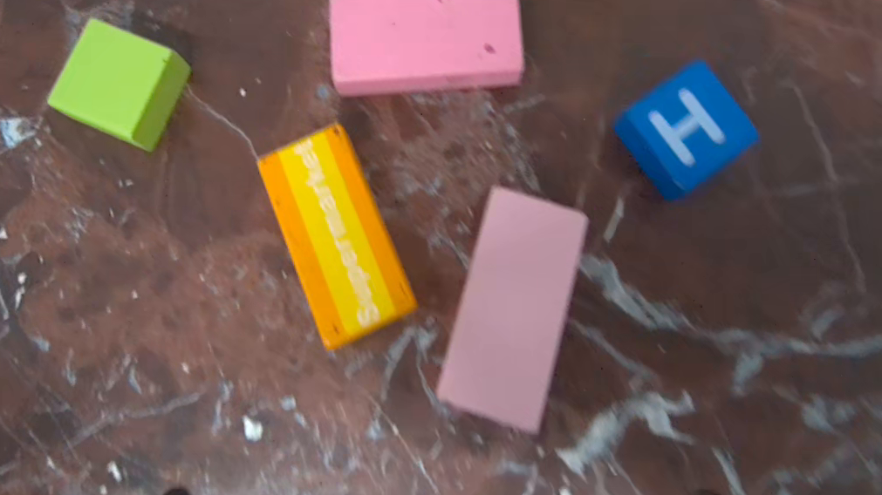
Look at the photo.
If a sheet slid horizontally across the camera's lens and covered the blue cube at 684,129 before the pink block at 516,300, which side did it come in from, left or right? Right.
If you slide a sheet of paper up over the printed photo from its bottom edge, which of the blue cube at 684,129 or the pink block at 516,300 gets hidden first? The pink block.
From the camera's view, which side of the pink block at 516,300 should I push, right or left, to slide it away from the blue cube at 684,129? Right.
If you slide a card upward over the picture from the bottom, which of the pink block at 516,300 or the blue cube at 684,129 disappears later? The blue cube.
